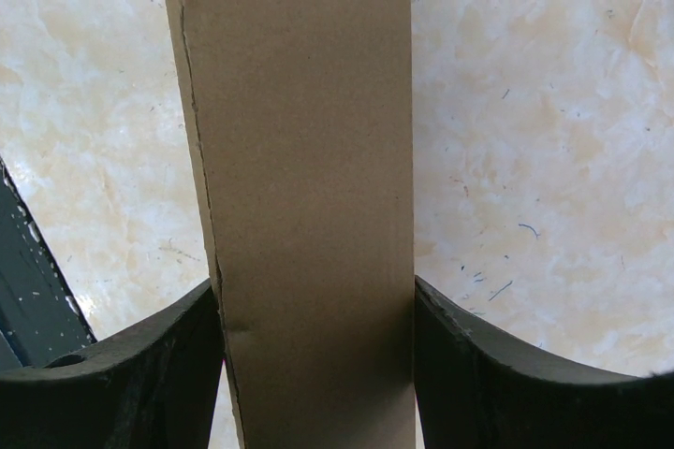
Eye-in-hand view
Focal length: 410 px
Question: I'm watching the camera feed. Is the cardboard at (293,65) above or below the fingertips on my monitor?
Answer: above

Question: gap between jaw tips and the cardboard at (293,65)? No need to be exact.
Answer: approximately 0.08 m

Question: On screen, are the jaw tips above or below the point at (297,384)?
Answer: above

